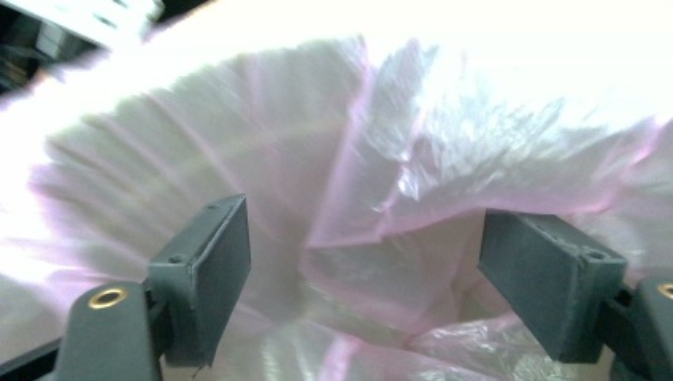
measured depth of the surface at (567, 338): 7.1 cm
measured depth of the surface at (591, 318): 6.9 cm
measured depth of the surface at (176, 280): 6.7 cm
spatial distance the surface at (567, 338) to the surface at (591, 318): 0.6 cm
